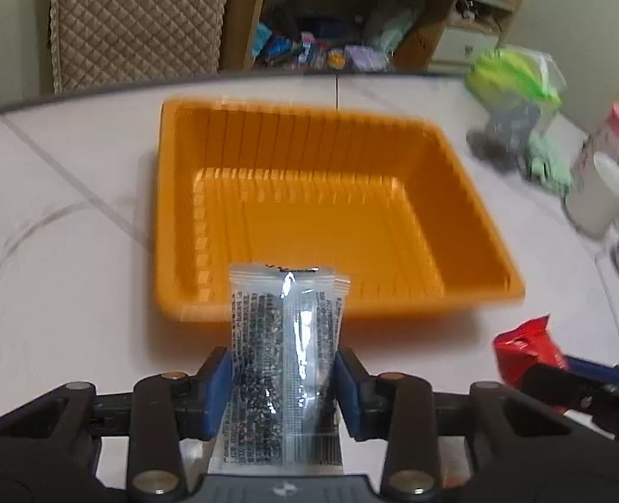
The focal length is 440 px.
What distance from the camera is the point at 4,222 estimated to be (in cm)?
30.6

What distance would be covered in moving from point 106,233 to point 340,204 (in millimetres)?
216

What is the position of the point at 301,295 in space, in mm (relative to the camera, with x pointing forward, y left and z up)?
(160, 3, -16)

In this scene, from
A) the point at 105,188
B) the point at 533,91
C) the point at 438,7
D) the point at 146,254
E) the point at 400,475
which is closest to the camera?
the point at 400,475

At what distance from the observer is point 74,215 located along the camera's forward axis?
33.1 centimetres

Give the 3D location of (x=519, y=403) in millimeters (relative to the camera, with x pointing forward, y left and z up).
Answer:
(84, -47, -33)

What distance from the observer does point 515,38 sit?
4.002ft

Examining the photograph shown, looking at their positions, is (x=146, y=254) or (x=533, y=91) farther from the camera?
(x=533, y=91)

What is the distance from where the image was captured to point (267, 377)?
5.80 inches

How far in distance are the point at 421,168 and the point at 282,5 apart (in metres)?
1.069

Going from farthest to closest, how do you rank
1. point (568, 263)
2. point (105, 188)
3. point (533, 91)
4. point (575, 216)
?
point (533, 91), point (575, 216), point (568, 263), point (105, 188)

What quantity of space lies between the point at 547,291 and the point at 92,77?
105.6 cm

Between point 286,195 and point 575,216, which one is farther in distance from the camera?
point 575,216

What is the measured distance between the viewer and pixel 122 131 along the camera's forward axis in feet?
1.329

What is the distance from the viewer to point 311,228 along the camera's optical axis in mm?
388

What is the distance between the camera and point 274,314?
0.513ft

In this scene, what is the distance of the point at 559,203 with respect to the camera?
544 millimetres

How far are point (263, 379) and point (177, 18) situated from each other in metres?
1.036

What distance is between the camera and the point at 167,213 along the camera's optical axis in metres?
0.275

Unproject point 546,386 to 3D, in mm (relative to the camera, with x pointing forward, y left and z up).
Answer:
(189, -120, -67)

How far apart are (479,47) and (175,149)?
1290 millimetres

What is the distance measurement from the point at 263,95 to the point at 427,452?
496 mm

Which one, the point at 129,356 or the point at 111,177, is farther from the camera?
the point at 111,177
